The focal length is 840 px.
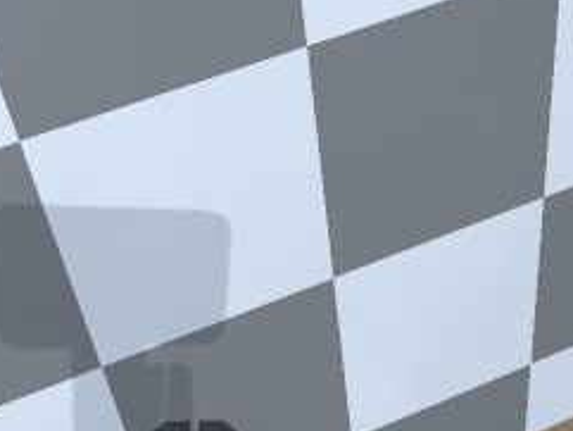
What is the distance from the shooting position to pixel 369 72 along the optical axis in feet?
0.569

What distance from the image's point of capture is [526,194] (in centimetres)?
20.9

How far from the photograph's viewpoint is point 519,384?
9.74 inches

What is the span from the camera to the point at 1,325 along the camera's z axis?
0.165 metres

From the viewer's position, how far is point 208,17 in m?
0.153

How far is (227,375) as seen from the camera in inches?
7.78

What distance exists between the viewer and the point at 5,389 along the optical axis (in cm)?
17.3

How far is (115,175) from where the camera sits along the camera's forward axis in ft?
0.525

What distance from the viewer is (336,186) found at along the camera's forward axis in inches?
7.25
